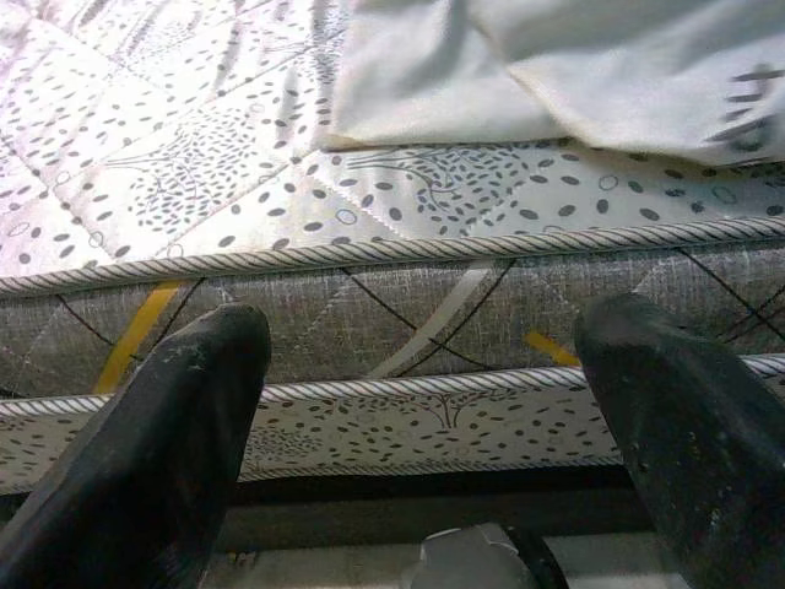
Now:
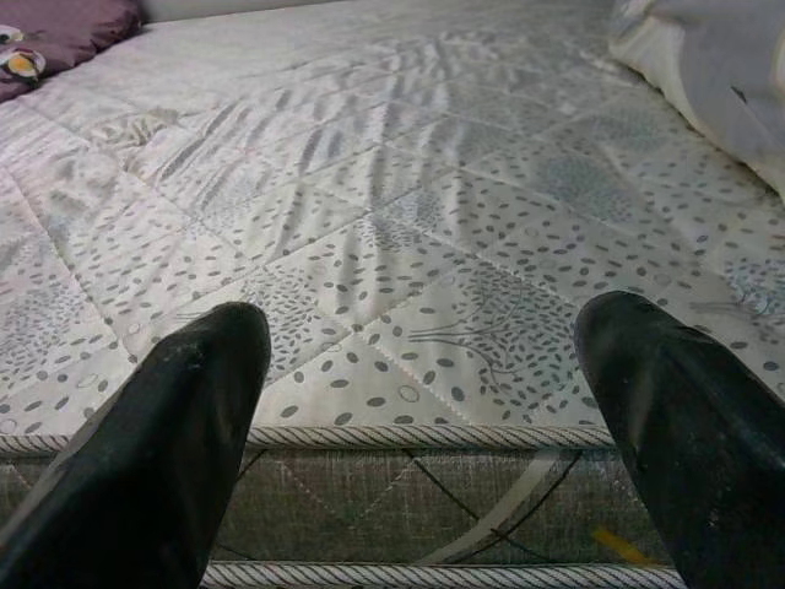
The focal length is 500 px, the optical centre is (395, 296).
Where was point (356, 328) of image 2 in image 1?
[294, 160]
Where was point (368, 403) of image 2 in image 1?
[305, 228]
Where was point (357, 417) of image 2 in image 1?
[295, 242]
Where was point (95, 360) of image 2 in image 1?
[25, 210]
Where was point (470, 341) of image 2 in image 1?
[410, 165]
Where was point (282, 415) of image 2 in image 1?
[220, 245]
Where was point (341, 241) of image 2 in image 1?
[281, 78]
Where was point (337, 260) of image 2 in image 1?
[276, 97]
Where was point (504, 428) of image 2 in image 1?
[440, 240]
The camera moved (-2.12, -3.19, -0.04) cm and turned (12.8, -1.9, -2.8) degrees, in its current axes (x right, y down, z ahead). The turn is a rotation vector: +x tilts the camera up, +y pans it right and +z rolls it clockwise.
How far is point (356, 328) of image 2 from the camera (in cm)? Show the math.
In image 1: (294, 160)
Lens distortion: small
Without the rotation = (294, 160) rotated by (-12.8, 1.9, 2.8) degrees = (318, 271)
Parallax in y = 271 - 328 = -57 px
Pixels from centre = 271 - 296 = -25 px
Depth = (focal length * move down - pixels from centre * move ahead) / parallax = (500 * (-3.19) - (-25) * (-0.04)) / (-57) = (-1595 - 1) / (-57) = -1596 / (-57) = 28.0 cm
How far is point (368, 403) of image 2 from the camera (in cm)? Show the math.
In image 1: (305, 228)
Lens distortion: small
Without the rotation = (305, 228) rotated by (-12.8, 1.9, 2.8) degrees = (323, 336)
Parallax in y = 336 - 403 = -67 px
Pixels from centre = 336 - 296 = 40 px
Depth = (focal length * move down - pixels from centre * move ahead) / parallax = (500 * (-3.19) - 40 * (-0.04)) / (-67) = (-1595 - (-1.6)) / (-67) = -1593.4 / (-67) = 23.8 cm
